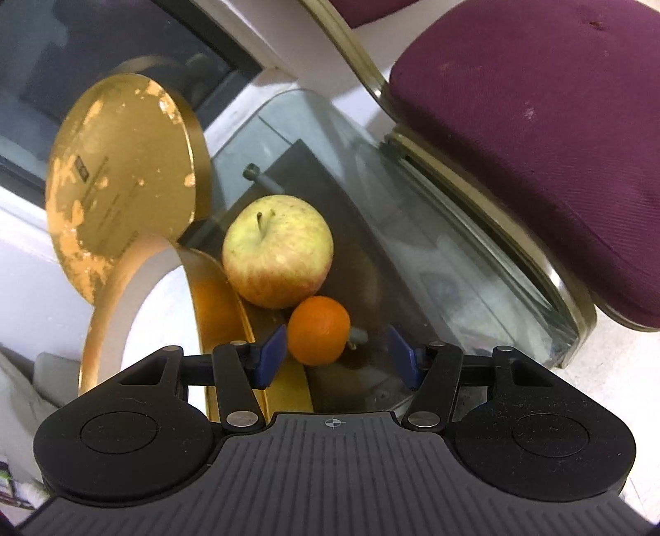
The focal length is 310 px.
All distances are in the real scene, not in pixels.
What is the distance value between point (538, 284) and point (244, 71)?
1.807 feet

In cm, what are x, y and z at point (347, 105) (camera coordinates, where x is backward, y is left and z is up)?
(-46.9, -1.5, 26.7)

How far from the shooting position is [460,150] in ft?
0.73

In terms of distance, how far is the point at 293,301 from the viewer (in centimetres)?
19.3

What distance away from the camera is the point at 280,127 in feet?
1.43

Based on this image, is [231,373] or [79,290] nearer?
[231,373]

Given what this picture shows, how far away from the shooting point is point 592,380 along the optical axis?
39.5 cm

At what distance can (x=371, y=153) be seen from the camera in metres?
0.32

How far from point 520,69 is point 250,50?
17.29 inches

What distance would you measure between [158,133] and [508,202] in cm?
37.5

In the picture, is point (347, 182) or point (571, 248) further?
point (347, 182)

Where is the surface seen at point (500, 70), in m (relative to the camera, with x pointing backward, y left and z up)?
(-0.199, -0.139, 0.167)

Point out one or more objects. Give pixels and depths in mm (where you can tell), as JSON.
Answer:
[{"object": "glass tabletop", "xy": [433, 247]}, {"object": "yellow-red apple", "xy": [277, 250], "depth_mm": 181}, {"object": "gold box wall", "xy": [215, 305], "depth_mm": 177}, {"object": "maroon chair", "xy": [536, 136], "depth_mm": 169}]

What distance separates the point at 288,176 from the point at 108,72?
0.39m

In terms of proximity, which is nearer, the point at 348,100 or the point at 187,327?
the point at 187,327

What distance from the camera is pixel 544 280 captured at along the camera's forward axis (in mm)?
180

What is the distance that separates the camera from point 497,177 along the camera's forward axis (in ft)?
0.65

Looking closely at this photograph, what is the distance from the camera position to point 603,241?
13.1cm
